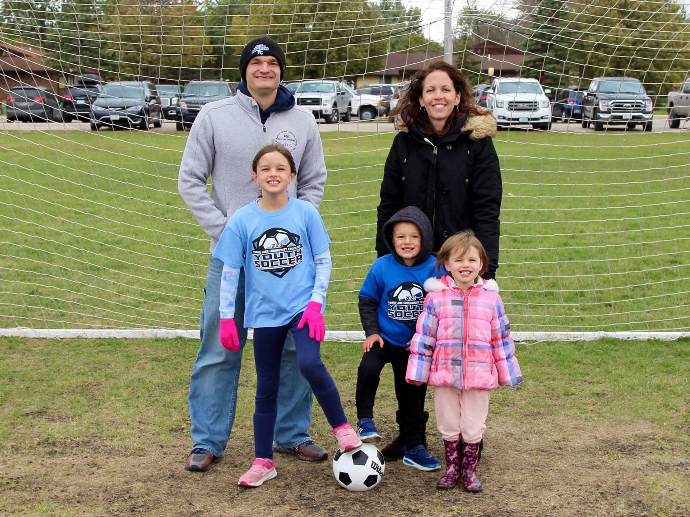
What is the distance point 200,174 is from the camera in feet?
11.1

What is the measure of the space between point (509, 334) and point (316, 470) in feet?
3.59

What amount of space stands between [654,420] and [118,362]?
10.6ft

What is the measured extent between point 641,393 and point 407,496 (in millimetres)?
1819

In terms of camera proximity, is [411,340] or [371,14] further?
[371,14]

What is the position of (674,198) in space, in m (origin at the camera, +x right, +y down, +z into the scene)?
(4.43, -0.80, 9.94)

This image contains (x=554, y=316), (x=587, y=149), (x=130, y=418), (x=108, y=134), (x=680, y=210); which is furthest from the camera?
(x=587, y=149)

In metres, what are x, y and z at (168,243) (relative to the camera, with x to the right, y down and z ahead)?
(-1.85, -0.16, 7.79)

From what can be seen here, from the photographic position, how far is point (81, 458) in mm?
3485

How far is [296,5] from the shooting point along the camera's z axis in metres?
5.86

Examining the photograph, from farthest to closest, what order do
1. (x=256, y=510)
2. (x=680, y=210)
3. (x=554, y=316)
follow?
1. (x=680, y=210)
2. (x=554, y=316)
3. (x=256, y=510)

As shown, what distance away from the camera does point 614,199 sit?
408 inches

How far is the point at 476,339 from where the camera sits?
10.1ft

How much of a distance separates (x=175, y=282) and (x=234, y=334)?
3.59m

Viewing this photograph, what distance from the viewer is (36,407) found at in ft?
13.4

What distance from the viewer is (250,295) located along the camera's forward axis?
10.5 feet

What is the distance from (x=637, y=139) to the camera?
8.26 meters

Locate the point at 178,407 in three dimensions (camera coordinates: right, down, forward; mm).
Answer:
(-921, 828, 4100)

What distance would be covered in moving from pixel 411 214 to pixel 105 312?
3.42 m

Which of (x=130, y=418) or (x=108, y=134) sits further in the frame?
(x=108, y=134)

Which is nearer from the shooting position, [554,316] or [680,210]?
[554,316]

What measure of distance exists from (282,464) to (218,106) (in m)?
1.69

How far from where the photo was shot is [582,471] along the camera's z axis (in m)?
3.32
